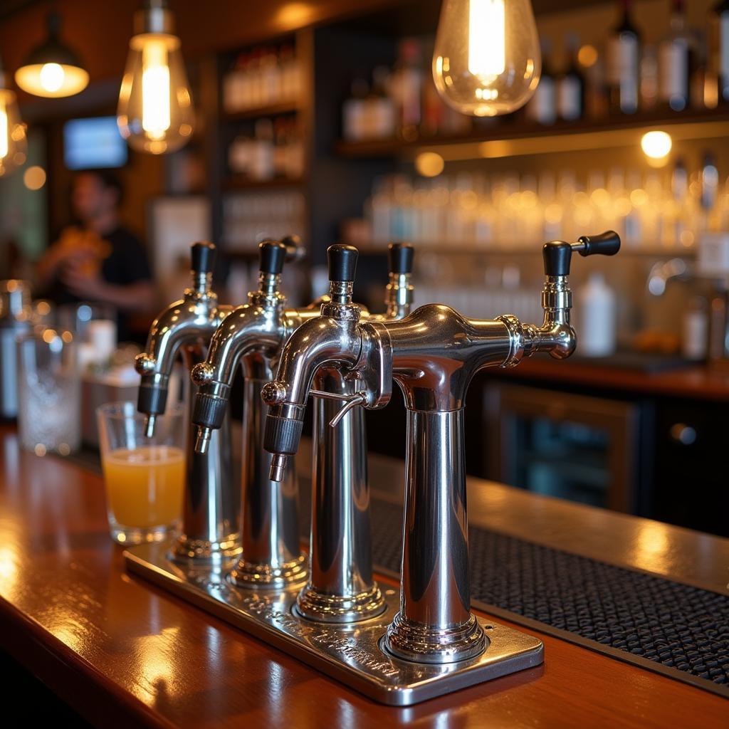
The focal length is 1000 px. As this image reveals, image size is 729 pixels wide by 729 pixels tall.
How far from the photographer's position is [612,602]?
1.06m

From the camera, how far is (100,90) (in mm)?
5574

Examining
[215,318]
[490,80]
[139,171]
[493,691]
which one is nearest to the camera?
[493,691]

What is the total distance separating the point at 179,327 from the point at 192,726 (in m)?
0.44

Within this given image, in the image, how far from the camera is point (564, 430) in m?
3.21

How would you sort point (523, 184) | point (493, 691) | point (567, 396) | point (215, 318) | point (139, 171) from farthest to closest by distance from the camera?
point (139, 171), point (523, 184), point (567, 396), point (215, 318), point (493, 691)

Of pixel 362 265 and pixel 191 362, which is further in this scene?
pixel 362 265

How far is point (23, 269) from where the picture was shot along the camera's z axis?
23.4 feet

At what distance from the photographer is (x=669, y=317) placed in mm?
3561

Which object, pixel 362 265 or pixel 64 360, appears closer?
pixel 64 360

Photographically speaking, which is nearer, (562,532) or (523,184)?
(562,532)

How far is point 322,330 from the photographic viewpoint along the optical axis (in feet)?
2.68

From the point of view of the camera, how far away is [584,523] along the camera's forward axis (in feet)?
4.50

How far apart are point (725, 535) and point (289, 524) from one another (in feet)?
6.46

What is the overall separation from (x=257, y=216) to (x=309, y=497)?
3.23 m

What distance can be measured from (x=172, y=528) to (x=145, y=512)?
0.05 m

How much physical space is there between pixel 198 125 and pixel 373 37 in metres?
2.46

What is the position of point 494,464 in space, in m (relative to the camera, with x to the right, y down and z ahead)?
(0.43, 0.33, 3.31)

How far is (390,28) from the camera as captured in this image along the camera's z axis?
13.4 feet

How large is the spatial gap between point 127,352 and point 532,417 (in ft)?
5.08

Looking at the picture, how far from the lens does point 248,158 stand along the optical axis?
15.0 feet

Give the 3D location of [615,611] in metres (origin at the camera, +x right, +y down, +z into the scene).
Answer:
(0.26, 0.26, 1.03)

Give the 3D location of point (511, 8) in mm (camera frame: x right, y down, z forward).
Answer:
(186, -451, 1267)
